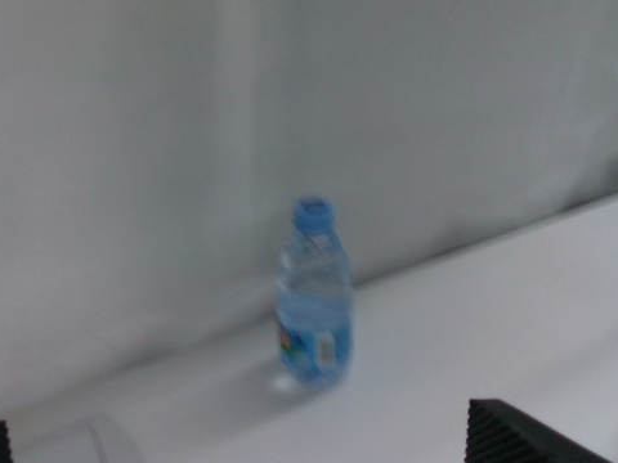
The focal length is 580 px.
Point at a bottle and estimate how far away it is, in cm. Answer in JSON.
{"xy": [316, 296], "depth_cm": 42.1}
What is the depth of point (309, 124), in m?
0.50
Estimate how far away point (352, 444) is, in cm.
40.4
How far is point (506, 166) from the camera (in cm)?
66.9
